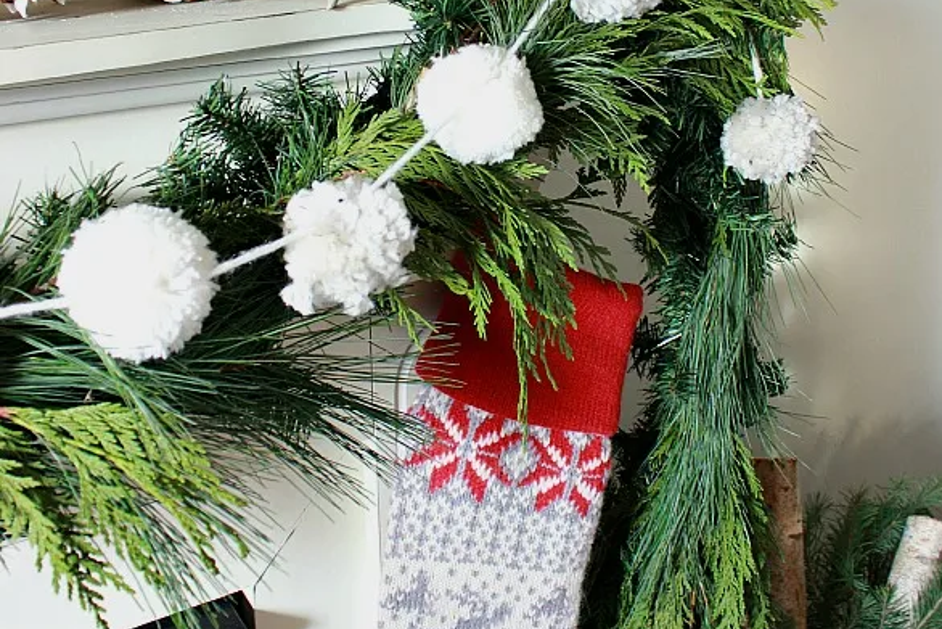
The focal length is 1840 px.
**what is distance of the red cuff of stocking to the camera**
Approximately 1.52 metres.

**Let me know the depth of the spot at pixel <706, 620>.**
Approximately 1.63 metres.

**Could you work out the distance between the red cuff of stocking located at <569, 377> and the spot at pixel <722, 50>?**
Approximately 0.30 metres.

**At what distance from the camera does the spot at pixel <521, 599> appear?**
Approximately 1.56 metres.

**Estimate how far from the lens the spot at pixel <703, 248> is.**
Approximately 1.61 metres.

